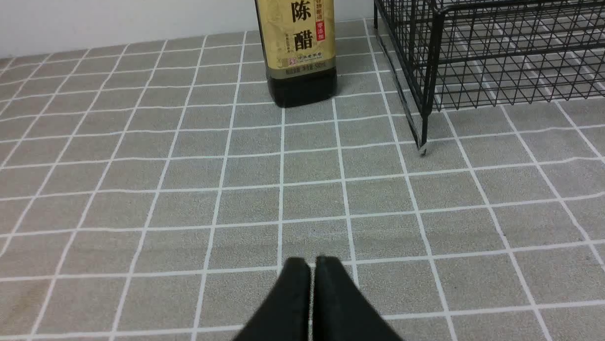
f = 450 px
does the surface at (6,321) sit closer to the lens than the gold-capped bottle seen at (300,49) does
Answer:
yes
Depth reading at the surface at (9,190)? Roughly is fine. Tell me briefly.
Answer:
The range from the camera to the surface at (9,190) is 359 mm.
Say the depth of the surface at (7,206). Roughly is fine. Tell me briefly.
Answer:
The surface at (7,206) appears at a camera distance of 344 mm.
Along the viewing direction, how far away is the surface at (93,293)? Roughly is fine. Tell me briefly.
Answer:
The surface at (93,293) has a depth from the camera of 277 mm.
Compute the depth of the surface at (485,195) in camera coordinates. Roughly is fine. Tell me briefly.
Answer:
The z-distance from the camera to the surface at (485,195) is 316 mm.
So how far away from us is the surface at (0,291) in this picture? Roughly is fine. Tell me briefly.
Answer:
The surface at (0,291) has a depth from the camera of 284 mm.
